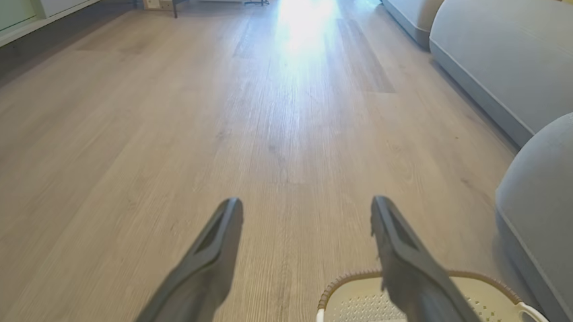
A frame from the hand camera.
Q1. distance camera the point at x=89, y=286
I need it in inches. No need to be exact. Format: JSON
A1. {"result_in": 24}

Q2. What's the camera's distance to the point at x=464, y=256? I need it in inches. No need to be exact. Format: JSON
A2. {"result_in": 26}

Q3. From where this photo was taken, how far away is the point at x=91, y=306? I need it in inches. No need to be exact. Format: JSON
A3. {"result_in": 23}

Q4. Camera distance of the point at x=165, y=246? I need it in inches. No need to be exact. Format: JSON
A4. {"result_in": 27}

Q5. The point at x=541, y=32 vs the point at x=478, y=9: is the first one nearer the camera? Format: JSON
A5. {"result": true}

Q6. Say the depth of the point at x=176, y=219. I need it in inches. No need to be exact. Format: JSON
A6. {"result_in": 29}

